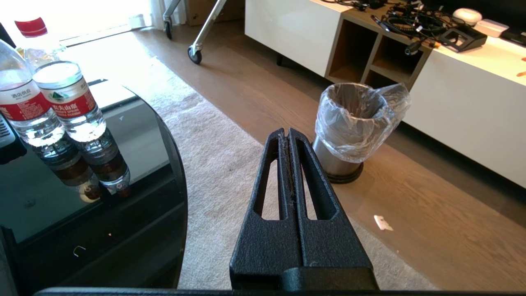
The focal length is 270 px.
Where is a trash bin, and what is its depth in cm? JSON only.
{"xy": [362, 110], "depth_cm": 91.7}
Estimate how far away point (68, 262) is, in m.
0.332
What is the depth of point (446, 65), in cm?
87.7
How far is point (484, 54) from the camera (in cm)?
87.2
